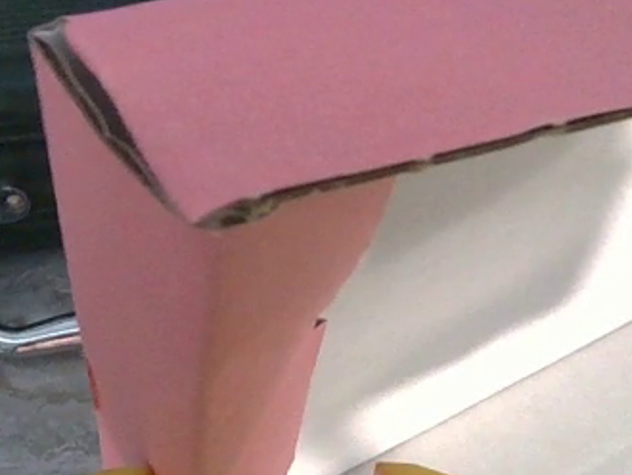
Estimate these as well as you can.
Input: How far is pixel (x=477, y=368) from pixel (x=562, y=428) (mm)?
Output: 34 millimetres
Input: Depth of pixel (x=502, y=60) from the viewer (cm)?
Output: 7.1 centimetres
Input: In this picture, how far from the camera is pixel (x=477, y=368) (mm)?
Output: 174 millimetres
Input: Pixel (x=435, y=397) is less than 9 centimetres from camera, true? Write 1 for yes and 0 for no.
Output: 0
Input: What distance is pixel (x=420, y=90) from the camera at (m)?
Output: 0.067 metres
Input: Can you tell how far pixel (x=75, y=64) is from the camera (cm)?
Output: 6.0 centimetres
